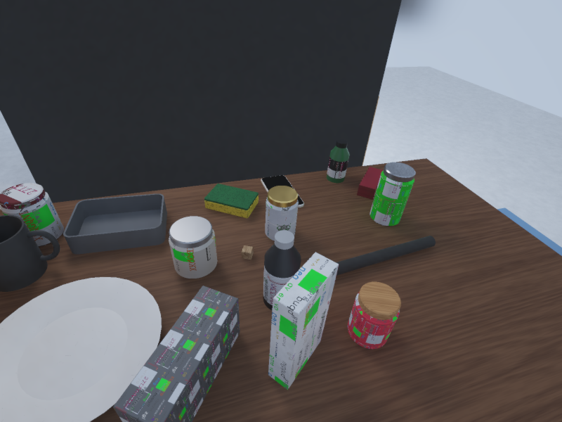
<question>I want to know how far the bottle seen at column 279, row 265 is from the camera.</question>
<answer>0.49 meters</answer>
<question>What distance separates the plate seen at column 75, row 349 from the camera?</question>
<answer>0.48 meters</answer>
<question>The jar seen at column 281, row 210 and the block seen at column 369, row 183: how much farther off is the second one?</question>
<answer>0.21 meters</answer>
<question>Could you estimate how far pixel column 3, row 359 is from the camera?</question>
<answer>0.45 meters</answer>
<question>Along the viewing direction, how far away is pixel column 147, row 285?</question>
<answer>0.58 meters</answer>
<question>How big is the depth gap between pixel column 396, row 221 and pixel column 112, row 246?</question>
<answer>0.11 meters</answer>
